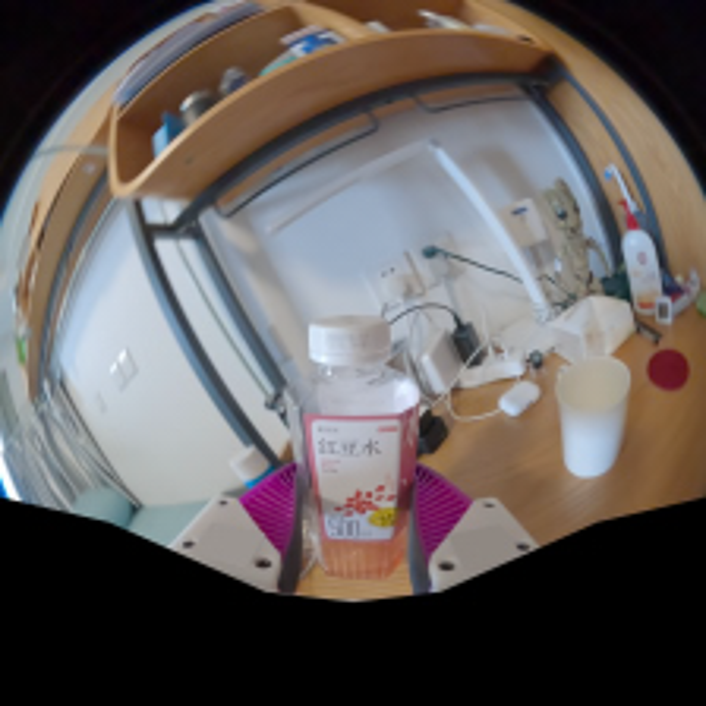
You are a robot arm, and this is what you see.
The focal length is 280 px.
Find the real distance, not the image one, between the surface at <222, 253> and the surface at <395, 165>. -> Approximately 38.6 centimeters.
dist the surface at <228, 483> to the surface at <222, 543>? -> Somewhere around 78.7 centimeters.
how far is the surface at <509, 300> from the surface at <405, 581> in real life -> 50.1 centimeters
What depth would a depth sensor at the camera report for the surface at <222, 253>? -> The camera is 50.2 centimeters from the surface at <222, 253>.
Find how much deeper the surface at <228, 483> is than the surface at <395, 165> in this image. -> 27.8 centimeters behind.
Could you estimate how far the surface at <471, 297> is from the camera? -> Around 48.1 centimeters.
How far is the surface at <405, 581> from where the picture was taken? -> 17.6 centimeters, roughly.
